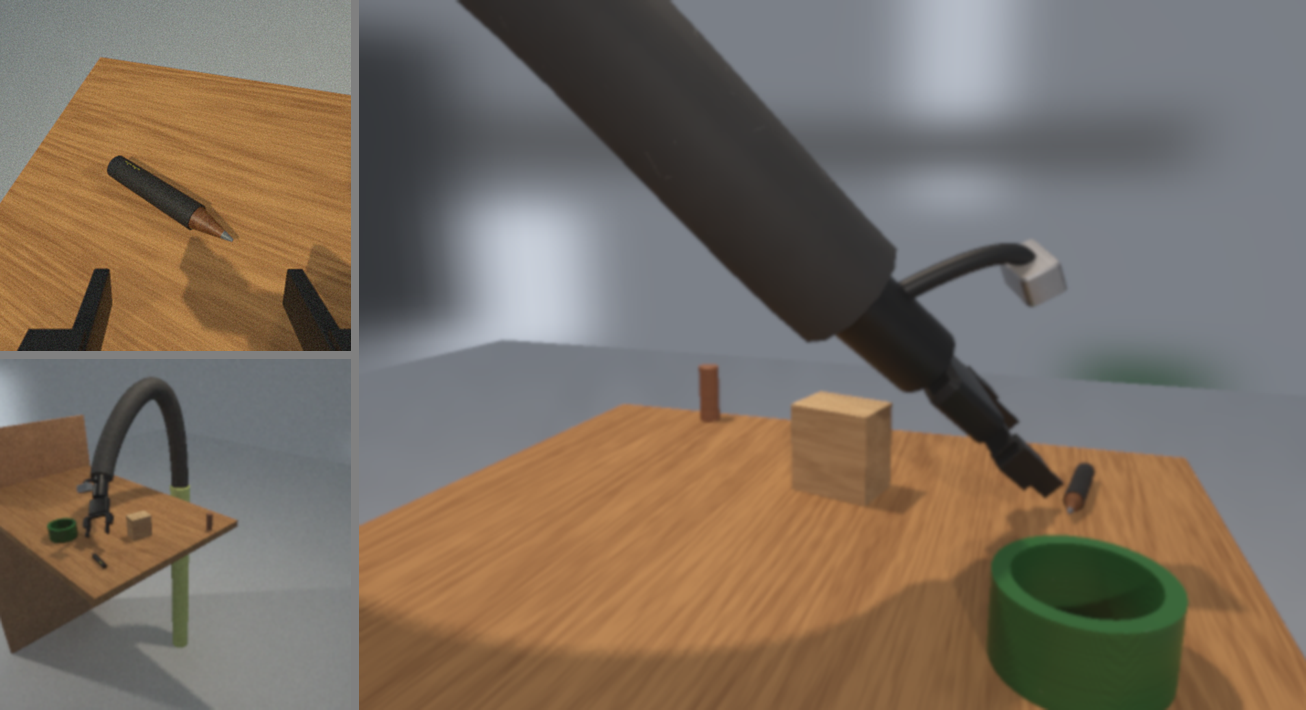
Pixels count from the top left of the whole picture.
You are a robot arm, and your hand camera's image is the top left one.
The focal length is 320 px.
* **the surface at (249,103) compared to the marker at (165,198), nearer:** the marker at (165,198)
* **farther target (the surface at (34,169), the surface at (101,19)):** the surface at (101,19)
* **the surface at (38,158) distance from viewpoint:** 27 centimetres
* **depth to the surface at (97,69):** 30 centimetres
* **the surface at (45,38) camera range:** 215 centimetres
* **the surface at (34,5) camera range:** 241 centimetres
